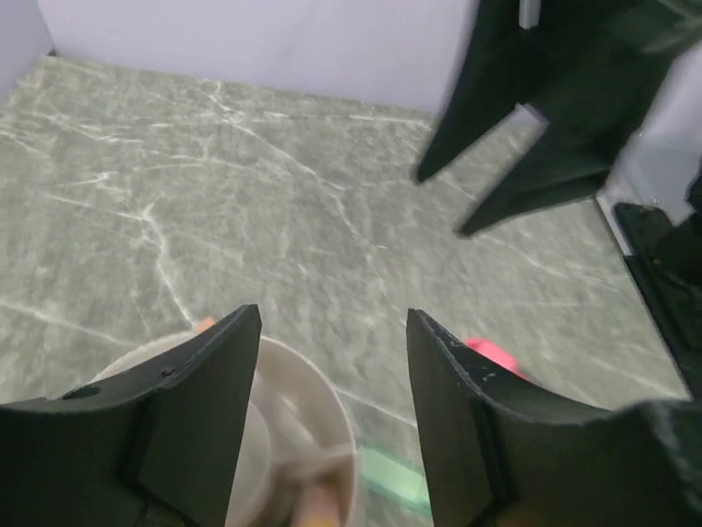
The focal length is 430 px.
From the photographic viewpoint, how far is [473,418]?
0.07 meters

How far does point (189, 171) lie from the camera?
1.476 feet

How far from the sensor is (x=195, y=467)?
9.0cm

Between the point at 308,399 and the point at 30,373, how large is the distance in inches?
8.35

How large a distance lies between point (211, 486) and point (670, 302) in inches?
19.51

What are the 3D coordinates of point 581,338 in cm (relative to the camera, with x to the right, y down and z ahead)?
(21.9, 6.8, 40.2)

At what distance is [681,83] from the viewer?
610 millimetres

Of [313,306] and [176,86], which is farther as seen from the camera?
[176,86]

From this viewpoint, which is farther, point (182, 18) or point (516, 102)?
point (182, 18)

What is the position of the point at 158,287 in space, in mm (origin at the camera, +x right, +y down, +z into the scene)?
(-161, 18, 361)

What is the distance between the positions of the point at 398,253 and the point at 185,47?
400mm

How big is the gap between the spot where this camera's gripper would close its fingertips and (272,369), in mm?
119

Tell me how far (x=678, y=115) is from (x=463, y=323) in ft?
1.81

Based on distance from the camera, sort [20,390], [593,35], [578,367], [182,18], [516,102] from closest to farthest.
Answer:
[593,35], [516,102], [20,390], [578,367], [182,18]

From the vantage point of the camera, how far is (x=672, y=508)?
0.105 ft

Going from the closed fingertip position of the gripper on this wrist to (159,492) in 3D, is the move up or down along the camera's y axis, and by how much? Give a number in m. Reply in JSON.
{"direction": "down", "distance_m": 0.021}

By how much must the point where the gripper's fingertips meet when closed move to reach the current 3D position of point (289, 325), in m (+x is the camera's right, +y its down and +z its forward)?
(-0.045, 0.032, 0.211)

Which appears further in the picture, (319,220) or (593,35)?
(319,220)

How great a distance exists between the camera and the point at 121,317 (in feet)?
1.11

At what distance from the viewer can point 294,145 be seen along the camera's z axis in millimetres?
504

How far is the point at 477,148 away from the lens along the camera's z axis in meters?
0.56

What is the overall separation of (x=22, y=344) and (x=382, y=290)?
0.29 metres

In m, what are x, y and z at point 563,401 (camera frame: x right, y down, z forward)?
(0.037, 0.023, 0.074)

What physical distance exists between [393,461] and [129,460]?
26.2cm

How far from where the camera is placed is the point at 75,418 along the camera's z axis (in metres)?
0.05

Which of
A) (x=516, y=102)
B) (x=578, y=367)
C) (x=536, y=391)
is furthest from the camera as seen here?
(x=578, y=367)

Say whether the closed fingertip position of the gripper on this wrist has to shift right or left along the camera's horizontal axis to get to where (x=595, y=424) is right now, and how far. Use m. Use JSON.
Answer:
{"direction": "right", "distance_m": 0.029}
